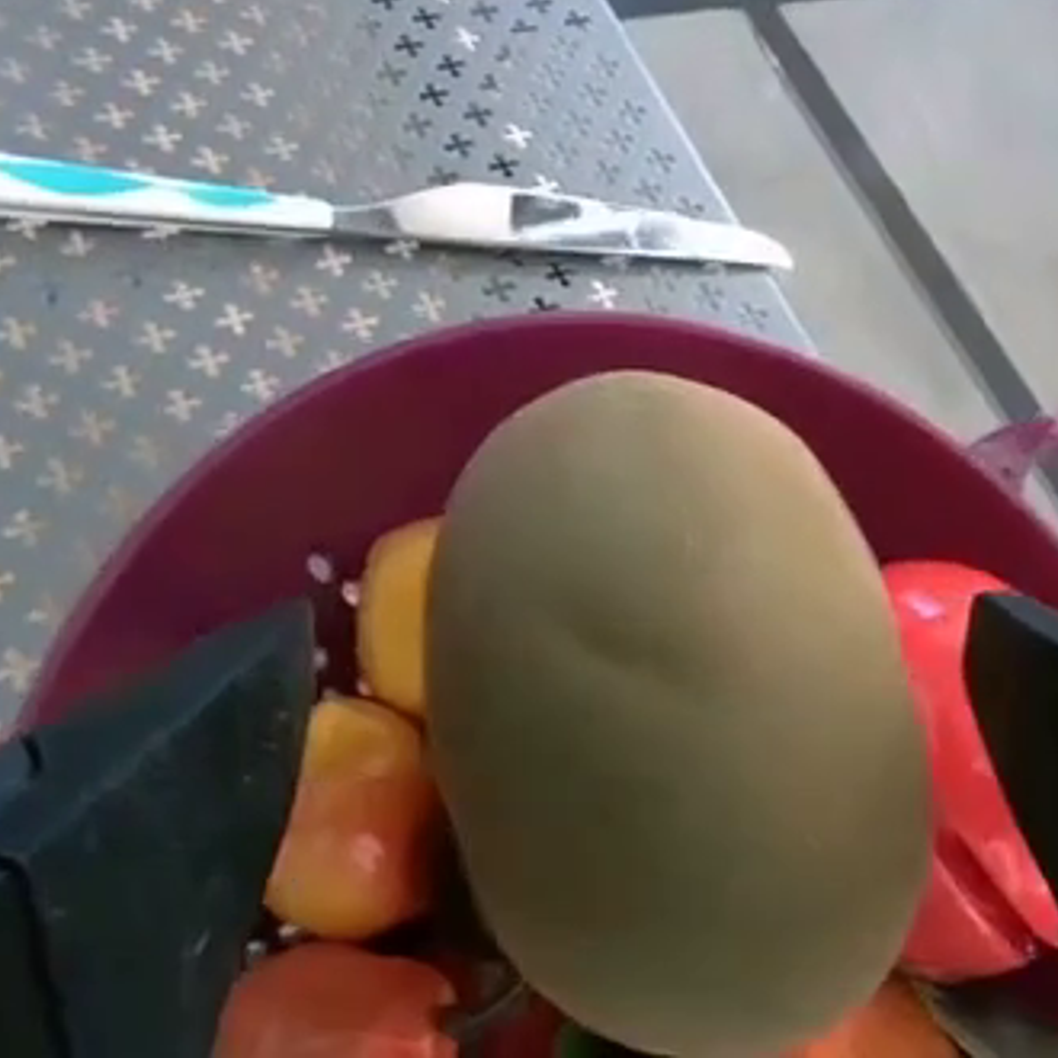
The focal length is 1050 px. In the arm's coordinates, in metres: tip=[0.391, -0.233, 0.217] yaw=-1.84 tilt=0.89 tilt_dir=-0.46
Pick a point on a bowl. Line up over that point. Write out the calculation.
Bowl: pixel (293, 472)
Where the gripper would land: (666, 653)
Error right in the image ≈ -0.041 m
Error up in the image ≈ 0.028 m
Image right, in the arm's axes = (cos(yaw), sin(yaw)) = (cos(-1.84), sin(-1.84)) = (-0.266, -0.964)
Image up, in the arm's axes = (-sin(yaw), cos(yaw)) = (0.964, -0.266)
Move = error right × image right + error up × image up = -0.041 × (-0.266, -0.964) + 0.028 × (0.964, -0.266) = (0.038, 0.032) m
Target = tip + move = (0.391, -0.233) + (0.038, 0.032) = (0.429, -0.201) m
Distance to move = √(0.038² + 0.032²) = 0.050 m
Lined up already (within 0.02 m)? 0.050 ≥ 0.02, so no
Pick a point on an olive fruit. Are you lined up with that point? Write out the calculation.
Olive fruit: pixel (655, 687)
Where the gripper would land: (666, 653)
Error right in the image ≈ -0.007 m
Error up in the image ≈ -0.009 m
Image right, in the arm's axes = (cos(yaw), sin(yaw)) = (cos(-1.84), sin(-1.84)) = (-0.266, -0.964)
Image up, in the arm's axes = (-sin(yaw), cos(yaw)) = (0.964, -0.266)
Move = error right × image right + error up × image up = -0.007 × (-0.266, -0.964) + (-0.009) × (0.964, -0.266) = (-0.007, 0.009) m
Target = tip + move = (0.391, -0.233) + (-0.007, 0.009) = (0.384, -0.224) m
Distance to move = √((-0.007)² + 0.009²) = 0.011 m
Lined up (within 0.02 m)? 0.011 < 0.02, so yes
